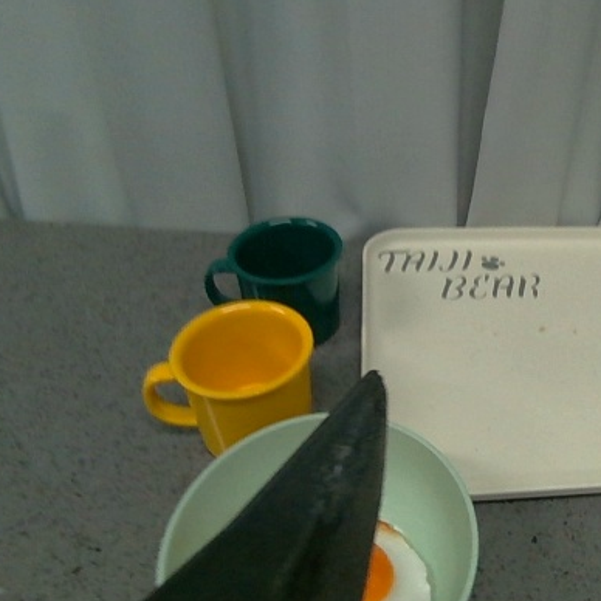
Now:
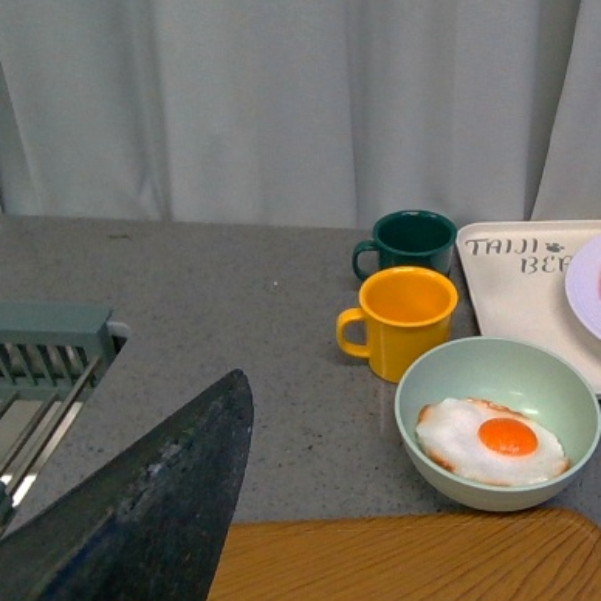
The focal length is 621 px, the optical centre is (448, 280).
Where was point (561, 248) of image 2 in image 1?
[500, 264]
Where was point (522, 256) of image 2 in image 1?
[448, 275]
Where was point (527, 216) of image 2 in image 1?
[461, 220]
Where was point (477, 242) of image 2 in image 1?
[394, 254]
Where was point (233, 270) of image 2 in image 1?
[72, 288]
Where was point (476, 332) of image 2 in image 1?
hidden
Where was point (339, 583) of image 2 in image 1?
out of view
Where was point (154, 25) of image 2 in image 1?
out of view
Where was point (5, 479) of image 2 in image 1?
out of view
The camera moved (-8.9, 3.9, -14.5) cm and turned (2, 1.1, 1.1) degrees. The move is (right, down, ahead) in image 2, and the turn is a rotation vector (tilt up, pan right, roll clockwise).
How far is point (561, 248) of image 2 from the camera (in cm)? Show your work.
In image 1: (500, 264)
Lens distortion: small
With the camera's turn undone = (500, 264) rotated by (-2, -1.1, -1.1) degrees = (488, 285)
Shift in x = 488 - 561 = -73 px
Pixels from centre = 488 - 448 = 40 px
Depth = (focal length * move right - pixels from centre * move ahead) / shift = (621 * (-8.9) - 40 * (-14.5)) / (-73) = (-5526.9 - (-580)) / (-73) = -4946.9 / (-73) = 67.8 cm
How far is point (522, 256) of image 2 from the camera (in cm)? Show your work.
In image 1: (448, 275)
Lens distortion: small
With the camera's turn undone = (448, 275) rotated by (-2, -1.1, -1.1) degrees = (436, 297)
Shift in x = 436 - 522 = -86 px
Pixels from centre = 436 - 448 = -12 px
Depth = (focal length * move right - pixels from centre * move ahead) / shift = (621 * (-8.9) - (-12) * (-14.5)) / (-86) = (-5526.9 - 174) / (-86) = -5700.9 / (-86) = 66.3 cm
